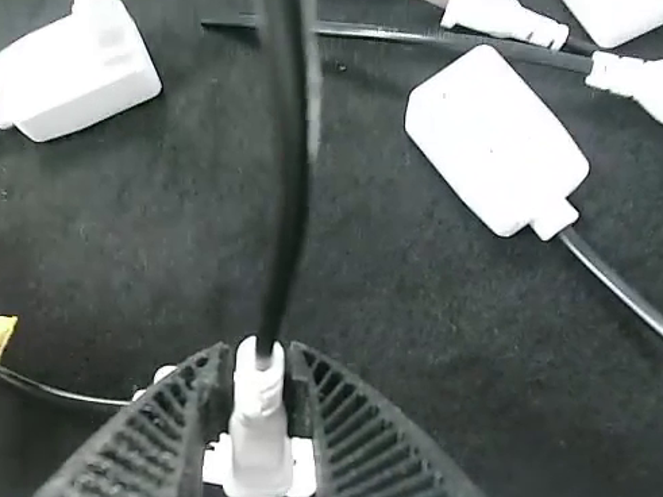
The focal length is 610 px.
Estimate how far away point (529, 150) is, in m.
0.174
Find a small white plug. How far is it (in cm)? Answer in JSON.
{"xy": [259, 476], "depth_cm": 13.1}
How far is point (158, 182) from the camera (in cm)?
21.1
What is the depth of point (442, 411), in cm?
17.5
